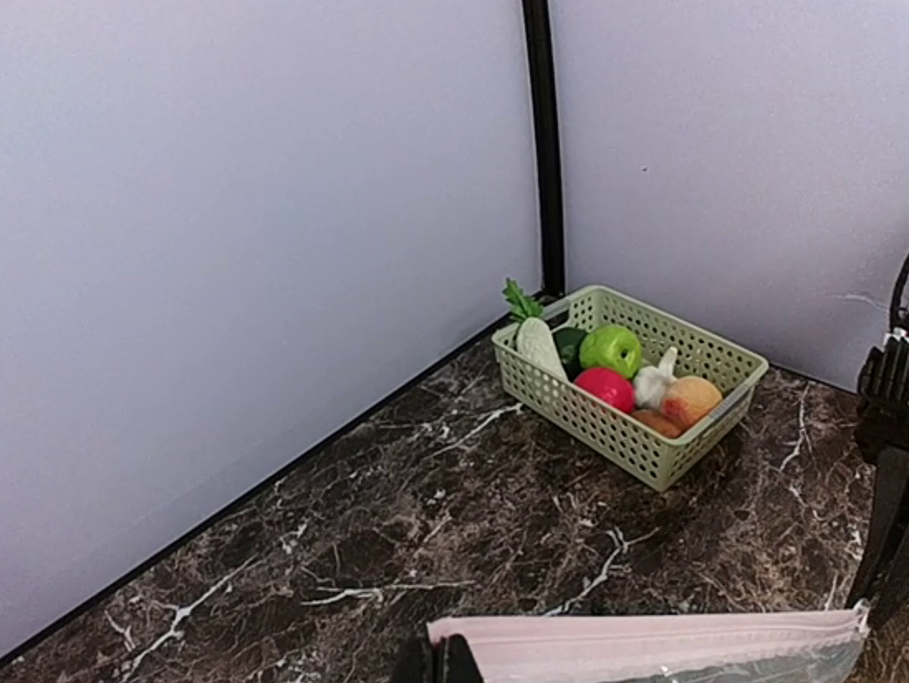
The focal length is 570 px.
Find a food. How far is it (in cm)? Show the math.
Pixel: (611, 347)
Edges: (581, 342), (641, 356)
Apparent size = sqrt((641 - 581)**2 + (356 - 342)**2) = 62 px
Real size ~ 7.8 cm
Distance = focal length * real size / apparent size = 570 * 7.8 / 62 = 71.7 cm
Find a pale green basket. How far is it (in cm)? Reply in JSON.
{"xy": [656, 458], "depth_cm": 54.2}
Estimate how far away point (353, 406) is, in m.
0.769
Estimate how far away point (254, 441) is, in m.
0.669
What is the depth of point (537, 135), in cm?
88.4
